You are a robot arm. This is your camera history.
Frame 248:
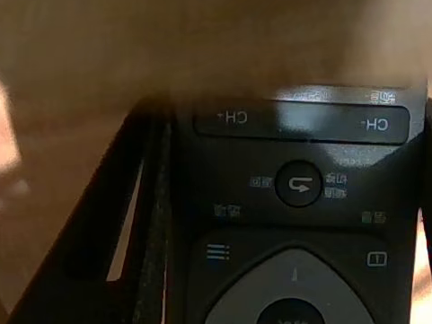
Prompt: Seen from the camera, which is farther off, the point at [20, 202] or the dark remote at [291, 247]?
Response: point at [20, 202]

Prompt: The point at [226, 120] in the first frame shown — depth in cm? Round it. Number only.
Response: 10

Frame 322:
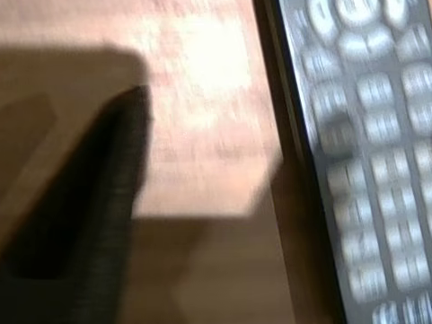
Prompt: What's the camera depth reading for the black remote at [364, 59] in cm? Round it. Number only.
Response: 17

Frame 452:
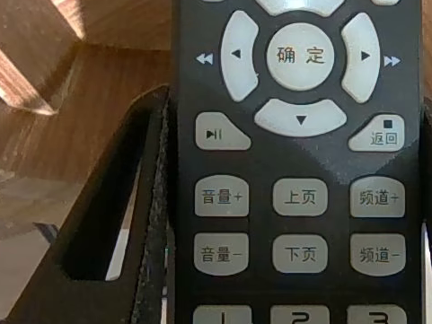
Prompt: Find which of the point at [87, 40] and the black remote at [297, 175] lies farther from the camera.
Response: point at [87, 40]

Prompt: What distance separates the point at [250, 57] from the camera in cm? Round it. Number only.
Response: 10

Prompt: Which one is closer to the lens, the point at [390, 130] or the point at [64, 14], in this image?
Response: point at [390, 130]

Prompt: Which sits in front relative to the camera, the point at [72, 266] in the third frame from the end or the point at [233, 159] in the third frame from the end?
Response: point at [72, 266] in the third frame from the end

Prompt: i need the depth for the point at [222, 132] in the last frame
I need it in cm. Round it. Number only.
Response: 9

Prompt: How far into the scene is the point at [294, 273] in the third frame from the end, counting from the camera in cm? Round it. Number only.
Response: 10

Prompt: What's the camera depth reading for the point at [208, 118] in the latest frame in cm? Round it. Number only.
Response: 10

